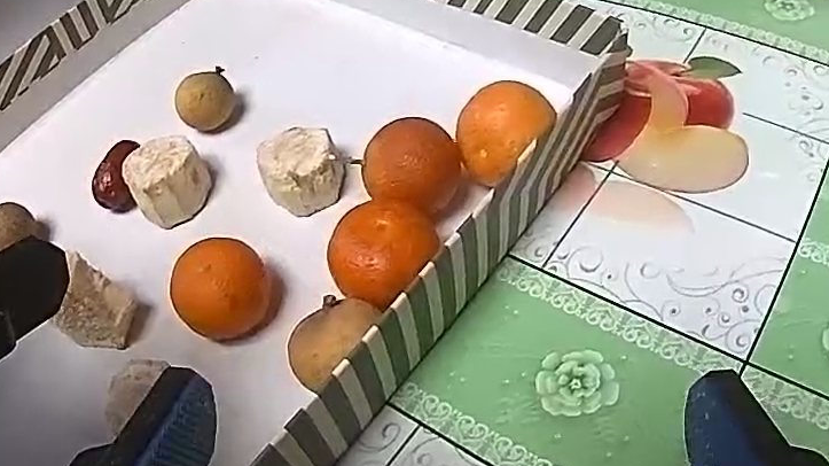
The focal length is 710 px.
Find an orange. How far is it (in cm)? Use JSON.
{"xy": [507, 118], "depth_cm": 21.2}
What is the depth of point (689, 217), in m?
0.215
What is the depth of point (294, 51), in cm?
29.6
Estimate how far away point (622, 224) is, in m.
0.218
